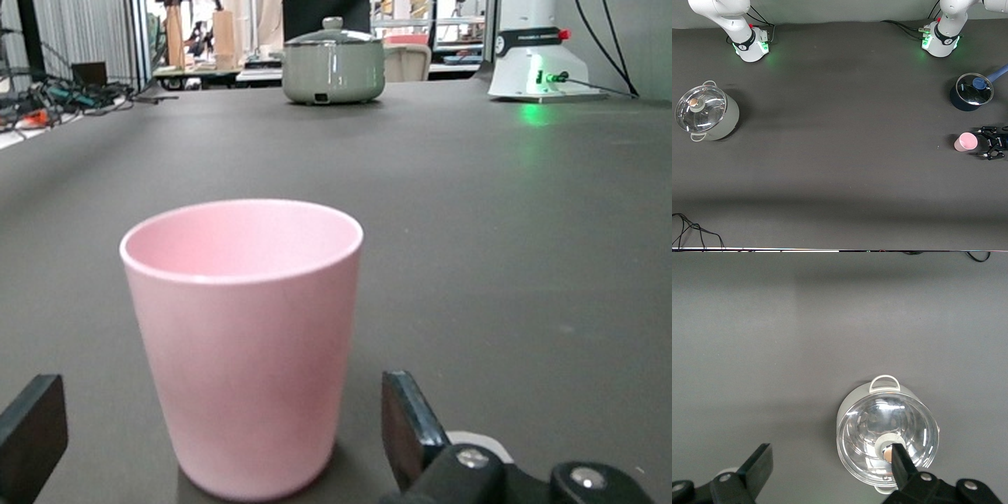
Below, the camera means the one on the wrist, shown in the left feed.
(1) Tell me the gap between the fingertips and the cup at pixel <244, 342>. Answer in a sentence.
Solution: The gap between the jaw tips and the cup at pixel <244, 342> is about 35 millimetres.
